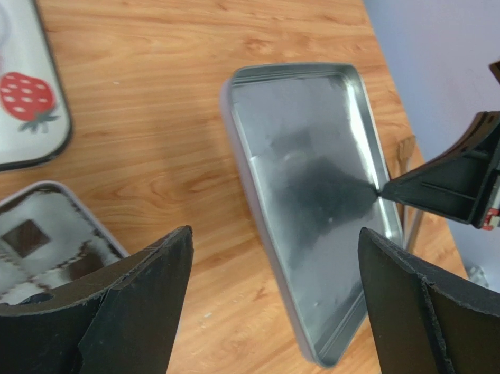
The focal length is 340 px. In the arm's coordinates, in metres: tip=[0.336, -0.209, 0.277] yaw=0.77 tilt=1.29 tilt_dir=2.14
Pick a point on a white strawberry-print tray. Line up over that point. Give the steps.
White strawberry-print tray: pixel (12, 103)
Where the gripper would land: (129, 283)
Offset right in the image: about -0.135 m
Offset up in the image: about 0.158 m
Image right, in the arm's axes = (cos(yaw), sin(yaw)) = (cos(0.77), sin(0.77)) = (0.718, 0.696)
Image up, in the arm's axes = (-sin(yaw), cos(yaw)) = (-0.696, 0.718)
Move = offset right * image right + offset up * image up = -0.135 * (0.718, 0.696) + 0.158 * (-0.696, 0.718) = (-0.207, 0.019) m
Target = tip + move = (0.336, -0.209) + (-0.207, 0.019) = (0.129, -0.190) m
Distance to move = sqrt((-0.207)^2 + 0.019^2) = 0.208 m
Lined up before moving (within 0.02 m)? 0.208 >= 0.02, so no
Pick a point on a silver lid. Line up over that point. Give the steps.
Silver lid: pixel (306, 190)
Where the gripper would land: (129, 283)
Offset right in the image: about 0.073 m
Offset up in the image: about 0.058 m
Image right, in the arm's axes = (cos(yaw), sin(yaw)) = (cos(0.77), sin(0.77)) = (0.718, 0.696)
Image up, in the arm's axes = (-sin(yaw), cos(yaw)) = (-0.696, 0.718)
Move = offset right * image right + offset up * image up = 0.073 * (0.718, 0.696) + 0.058 * (-0.696, 0.718) = (0.012, 0.092) m
Target = tip + move = (0.336, -0.209) + (0.012, 0.092) = (0.348, -0.117) m
Distance to move = sqrt(0.012^2 + 0.092^2) = 0.093 m
Lined up before moving (within 0.02 m)? 0.093 >= 0.02, so no
